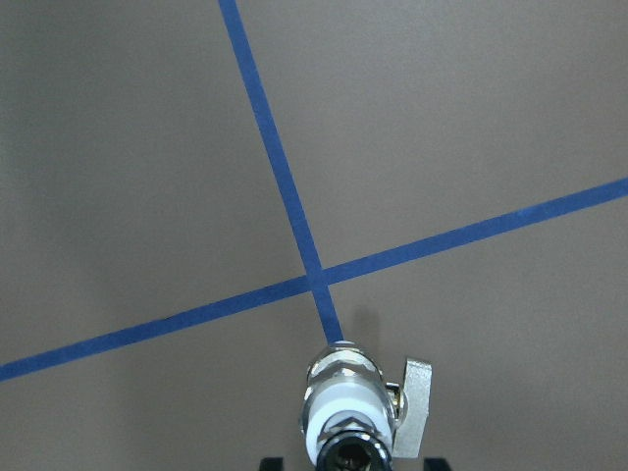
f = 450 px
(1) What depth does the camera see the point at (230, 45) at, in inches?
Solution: 10.8
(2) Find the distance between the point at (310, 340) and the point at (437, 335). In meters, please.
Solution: 0.074
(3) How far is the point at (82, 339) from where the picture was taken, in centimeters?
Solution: 28.2
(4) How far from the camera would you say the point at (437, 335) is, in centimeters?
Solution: 26.5
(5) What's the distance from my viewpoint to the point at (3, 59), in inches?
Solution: 11.2
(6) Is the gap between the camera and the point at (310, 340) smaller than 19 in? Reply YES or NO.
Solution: YES
